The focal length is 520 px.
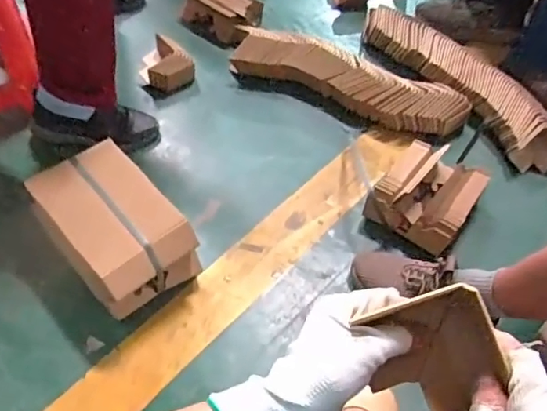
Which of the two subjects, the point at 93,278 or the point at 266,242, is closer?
the point at 93,278

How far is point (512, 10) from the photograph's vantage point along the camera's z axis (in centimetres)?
140.3

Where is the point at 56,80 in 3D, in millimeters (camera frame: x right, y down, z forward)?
(-395, -221, 988)

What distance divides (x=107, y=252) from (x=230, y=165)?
1.354 feet

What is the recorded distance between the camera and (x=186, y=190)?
1.054 metres

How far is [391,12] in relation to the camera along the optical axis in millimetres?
1381

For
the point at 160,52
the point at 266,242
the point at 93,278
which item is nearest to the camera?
the point at 93,278

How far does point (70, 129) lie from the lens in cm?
105.7

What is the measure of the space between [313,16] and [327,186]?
624mm

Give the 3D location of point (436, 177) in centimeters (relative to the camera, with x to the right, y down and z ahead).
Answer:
(31.7, -4.9, 104.1)

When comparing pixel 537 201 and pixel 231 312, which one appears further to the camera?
pixel 537 201

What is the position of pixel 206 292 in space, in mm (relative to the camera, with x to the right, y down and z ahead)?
(-116, 152, 882)

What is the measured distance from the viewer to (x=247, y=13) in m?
1.347

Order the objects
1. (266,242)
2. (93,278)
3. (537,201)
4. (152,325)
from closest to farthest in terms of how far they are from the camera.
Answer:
1. (93,278)
2. (152,325)
3. (266,242)
4. (537,201)

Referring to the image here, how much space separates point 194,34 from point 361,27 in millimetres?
436

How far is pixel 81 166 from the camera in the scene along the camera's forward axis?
852 millimetres

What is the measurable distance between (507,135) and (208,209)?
2.159 feet

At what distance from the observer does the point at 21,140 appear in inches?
42.74

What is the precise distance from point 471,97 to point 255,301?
28.07 inches

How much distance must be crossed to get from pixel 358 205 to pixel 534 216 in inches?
14.24

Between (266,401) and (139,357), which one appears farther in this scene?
(139,357)

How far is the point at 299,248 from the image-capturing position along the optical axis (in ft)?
3.185

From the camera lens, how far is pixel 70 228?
77.7cm
